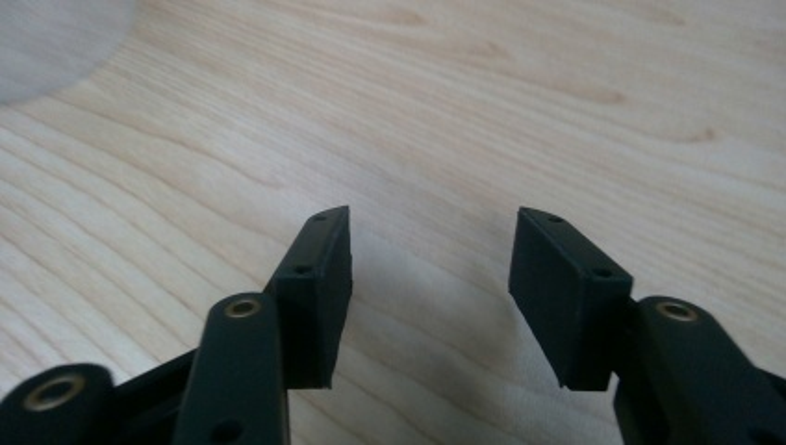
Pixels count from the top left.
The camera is 110 mm above the work surface.
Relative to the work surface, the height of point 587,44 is 0 mm.
